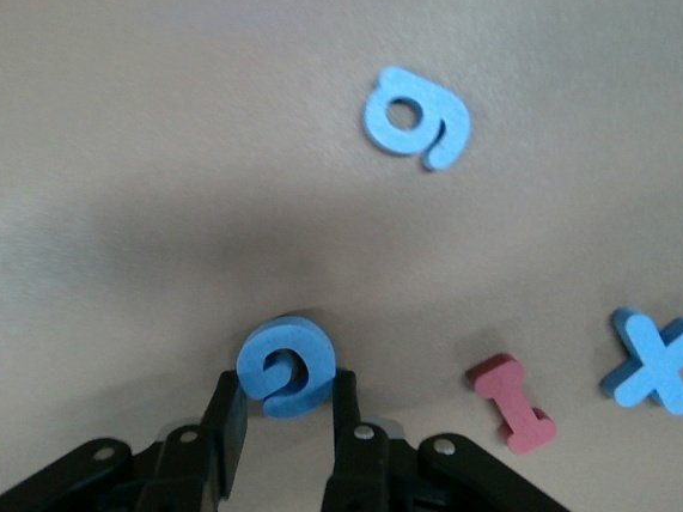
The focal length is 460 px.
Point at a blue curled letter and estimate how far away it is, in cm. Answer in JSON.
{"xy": [282, 366], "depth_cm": 14.6}
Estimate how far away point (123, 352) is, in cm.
15.9
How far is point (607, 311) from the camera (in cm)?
15.4
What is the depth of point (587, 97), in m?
0.146
